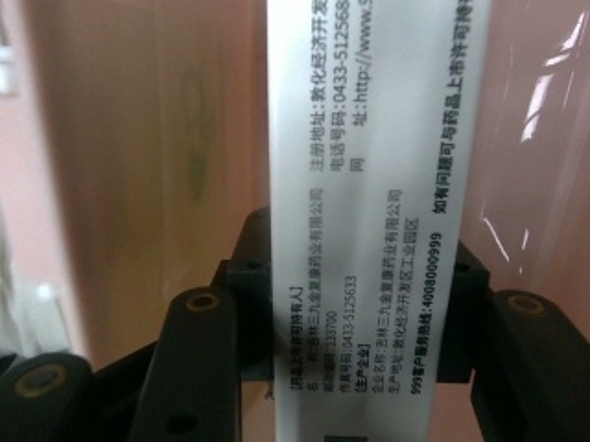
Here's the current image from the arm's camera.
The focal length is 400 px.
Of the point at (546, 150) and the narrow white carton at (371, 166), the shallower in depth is the narrow white carton at (371, 166).
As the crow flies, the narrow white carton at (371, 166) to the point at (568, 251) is 17 centimeters.
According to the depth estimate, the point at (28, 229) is 25 centimeters from the camera.
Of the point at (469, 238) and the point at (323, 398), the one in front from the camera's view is the point at (323, 398).
